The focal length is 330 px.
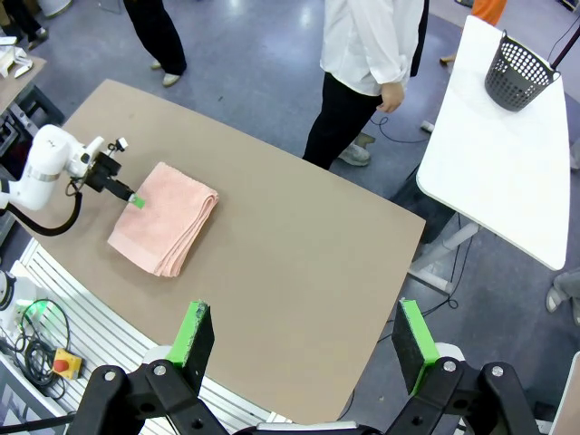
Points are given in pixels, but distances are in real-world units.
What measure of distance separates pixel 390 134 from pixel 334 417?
1.787 meters

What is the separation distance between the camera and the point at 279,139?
77.20 inches

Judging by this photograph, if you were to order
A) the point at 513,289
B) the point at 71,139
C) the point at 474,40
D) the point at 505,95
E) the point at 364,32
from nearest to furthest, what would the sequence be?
the point at 71,139 → the point at 364,32 → the point at 505,95 → the point at 474,40 → the point at 513,289

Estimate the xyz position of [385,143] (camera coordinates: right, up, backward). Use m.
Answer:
(0.597, 0.507, -1.985)

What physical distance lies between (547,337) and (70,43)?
468.8 centimetres

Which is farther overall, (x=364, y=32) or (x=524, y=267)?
(x=524, y=267)

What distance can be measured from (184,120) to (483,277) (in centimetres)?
174.6

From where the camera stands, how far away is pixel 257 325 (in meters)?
0.720

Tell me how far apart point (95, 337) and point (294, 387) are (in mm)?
610

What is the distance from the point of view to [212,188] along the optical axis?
843mm

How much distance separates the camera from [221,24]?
2.409 meters

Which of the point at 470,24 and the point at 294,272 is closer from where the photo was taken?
the point at 294,272

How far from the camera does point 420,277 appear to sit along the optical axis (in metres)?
1.646

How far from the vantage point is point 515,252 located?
1.719m

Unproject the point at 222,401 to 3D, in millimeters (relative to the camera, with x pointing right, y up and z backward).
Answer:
(-184, -475, -766)

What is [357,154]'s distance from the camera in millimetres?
1860

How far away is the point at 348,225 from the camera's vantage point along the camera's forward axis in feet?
2.680

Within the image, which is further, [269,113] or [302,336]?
[269,113]

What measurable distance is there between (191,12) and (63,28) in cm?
160.6

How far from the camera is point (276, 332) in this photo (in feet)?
2.349

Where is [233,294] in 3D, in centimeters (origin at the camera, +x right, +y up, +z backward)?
(-13.7, -16.6, -74.5)

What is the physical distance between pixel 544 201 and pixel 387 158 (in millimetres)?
1146

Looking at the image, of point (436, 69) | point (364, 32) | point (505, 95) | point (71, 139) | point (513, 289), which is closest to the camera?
point (71, 139)
